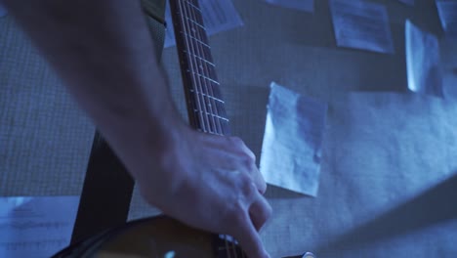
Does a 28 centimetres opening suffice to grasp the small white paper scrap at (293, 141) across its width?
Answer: Yes
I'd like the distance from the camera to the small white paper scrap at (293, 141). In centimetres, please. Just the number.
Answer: 94.9
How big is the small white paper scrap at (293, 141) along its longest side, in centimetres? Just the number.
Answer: 20.0
